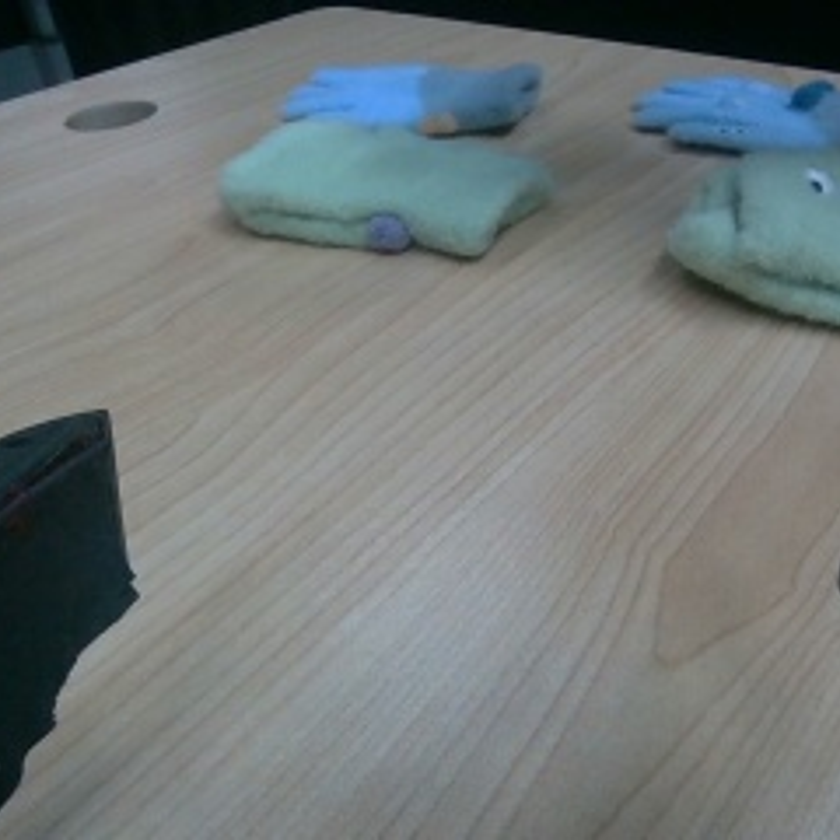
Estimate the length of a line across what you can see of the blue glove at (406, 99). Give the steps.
Physical span ≈ 12.6 cm
Opposite edges: (288, 99), (533, 99)
Span in pixels = 533 − 288 = 245 px
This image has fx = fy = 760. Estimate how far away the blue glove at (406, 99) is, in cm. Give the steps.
Depth = focal length × physical span / span in pixels = 760 × 12.6 / 245 = 39.1 cm
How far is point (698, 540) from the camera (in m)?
0.162
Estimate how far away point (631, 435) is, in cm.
18.9
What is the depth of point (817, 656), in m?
0.139
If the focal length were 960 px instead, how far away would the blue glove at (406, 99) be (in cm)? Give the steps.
Depth = focal length × physical span / span in pixels = 960 × 12.6 / 245 = 49.4 cm
